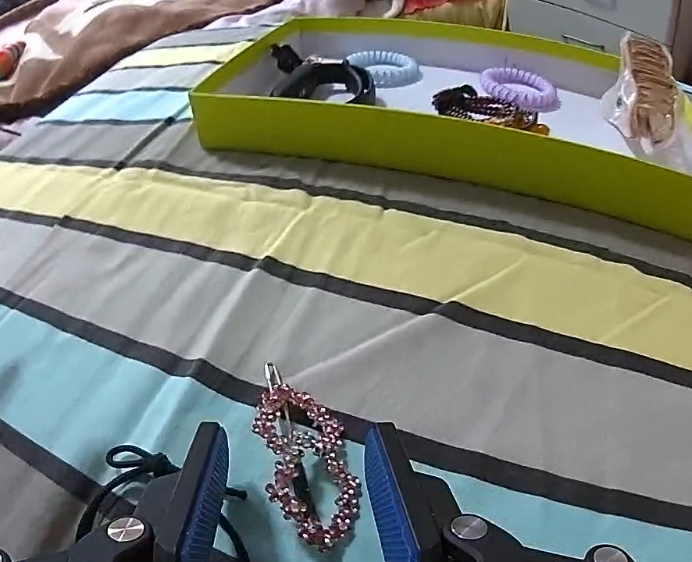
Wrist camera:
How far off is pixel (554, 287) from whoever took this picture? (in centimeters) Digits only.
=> 17.0
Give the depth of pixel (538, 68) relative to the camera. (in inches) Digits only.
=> 11.5
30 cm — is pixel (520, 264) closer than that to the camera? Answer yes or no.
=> yes
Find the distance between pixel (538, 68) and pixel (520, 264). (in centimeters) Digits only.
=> 19.5
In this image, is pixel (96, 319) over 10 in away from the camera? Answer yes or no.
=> no
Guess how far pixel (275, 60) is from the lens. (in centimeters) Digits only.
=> 30.7
